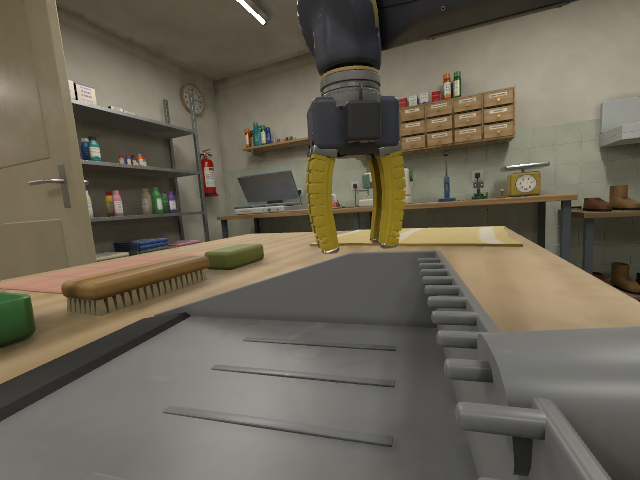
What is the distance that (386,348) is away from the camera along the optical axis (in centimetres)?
14.9

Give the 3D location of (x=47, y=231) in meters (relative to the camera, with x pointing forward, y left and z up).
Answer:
(1.314, 1.202, 0.038)

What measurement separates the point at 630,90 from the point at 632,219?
88.2 centimetres

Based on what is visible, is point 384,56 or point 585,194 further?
point 384,56

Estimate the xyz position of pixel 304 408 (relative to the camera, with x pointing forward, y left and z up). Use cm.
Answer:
(11.0, 0.6, -6.2)

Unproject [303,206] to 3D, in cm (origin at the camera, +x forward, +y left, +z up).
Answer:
(312.4, 17.3, 35.1)

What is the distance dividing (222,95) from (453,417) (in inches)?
150.60

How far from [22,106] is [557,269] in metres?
1.875

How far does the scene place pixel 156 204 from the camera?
2357mm

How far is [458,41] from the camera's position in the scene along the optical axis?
2.384 metres

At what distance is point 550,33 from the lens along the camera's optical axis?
215.3 cm

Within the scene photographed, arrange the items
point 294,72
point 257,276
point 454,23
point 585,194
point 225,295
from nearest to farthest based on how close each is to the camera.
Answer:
point 225,295 → point 454,23 → point 257,276 → point 585,194 → point 294,72

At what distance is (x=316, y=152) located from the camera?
299 millimetres

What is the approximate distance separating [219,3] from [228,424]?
108.31 inches

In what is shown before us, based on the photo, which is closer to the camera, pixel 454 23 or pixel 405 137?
pixel 454 23

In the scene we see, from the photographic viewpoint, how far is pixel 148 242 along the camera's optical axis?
2.271m

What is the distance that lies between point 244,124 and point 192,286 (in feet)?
10.860

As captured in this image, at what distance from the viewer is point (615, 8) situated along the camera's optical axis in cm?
200.3

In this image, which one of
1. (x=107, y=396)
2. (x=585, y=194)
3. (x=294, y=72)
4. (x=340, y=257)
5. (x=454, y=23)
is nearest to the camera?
(x=107, y=396)

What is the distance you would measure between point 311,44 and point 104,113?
2317mm

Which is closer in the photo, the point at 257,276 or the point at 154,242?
the point at 257,276

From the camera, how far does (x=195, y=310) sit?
0.705 feet

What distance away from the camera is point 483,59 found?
2.334 meters
